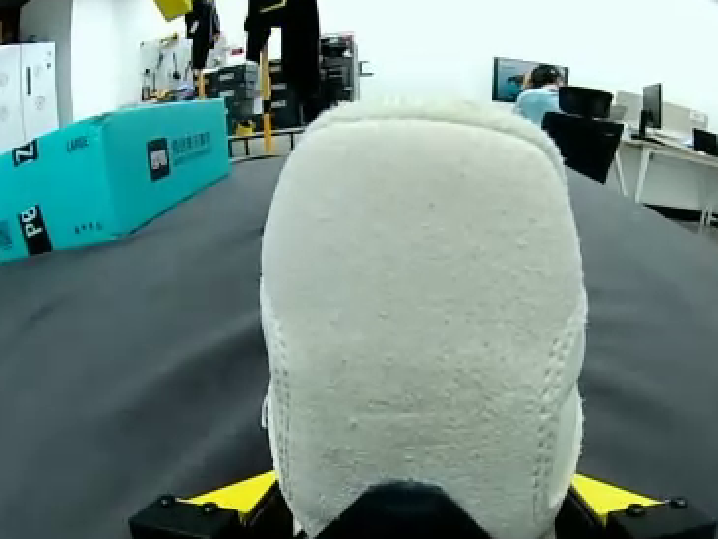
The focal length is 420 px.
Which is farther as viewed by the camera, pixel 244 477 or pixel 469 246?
pixel 244 477

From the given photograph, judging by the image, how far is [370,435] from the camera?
0.068 meters

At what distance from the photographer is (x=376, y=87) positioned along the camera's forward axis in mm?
3010

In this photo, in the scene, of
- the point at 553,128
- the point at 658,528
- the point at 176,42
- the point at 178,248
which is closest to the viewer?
the point at 658,528

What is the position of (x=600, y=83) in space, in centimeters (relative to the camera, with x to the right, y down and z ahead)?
(191.0, -163.2, 278.6)

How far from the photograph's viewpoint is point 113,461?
141 millimetres

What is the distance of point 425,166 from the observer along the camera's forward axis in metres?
0.064

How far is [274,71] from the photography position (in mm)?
2618

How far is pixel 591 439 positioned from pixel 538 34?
11.429 ft

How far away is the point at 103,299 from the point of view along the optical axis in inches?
11.52

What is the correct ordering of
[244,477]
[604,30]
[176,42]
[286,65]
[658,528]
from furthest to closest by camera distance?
[176,42] > [604,30] > [286,65] > [244,477] > [658,528]

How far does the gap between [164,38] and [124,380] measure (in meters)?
3.840

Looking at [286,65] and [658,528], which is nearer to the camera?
[658,528]

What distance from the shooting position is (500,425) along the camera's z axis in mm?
64

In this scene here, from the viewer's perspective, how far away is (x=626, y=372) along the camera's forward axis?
0.552 feet

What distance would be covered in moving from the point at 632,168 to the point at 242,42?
334.3 cm

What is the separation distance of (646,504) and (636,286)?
241 millimetres

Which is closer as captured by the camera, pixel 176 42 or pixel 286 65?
pixel 286 65

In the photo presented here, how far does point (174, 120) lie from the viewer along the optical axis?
0.568 meters

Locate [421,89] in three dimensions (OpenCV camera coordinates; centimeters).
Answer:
(43.8, -140.6, 298.7)

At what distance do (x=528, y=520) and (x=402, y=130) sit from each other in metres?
0.075

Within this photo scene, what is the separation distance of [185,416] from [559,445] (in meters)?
0.159

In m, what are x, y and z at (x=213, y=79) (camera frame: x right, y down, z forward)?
(-1.077, -1.370, 2.643)
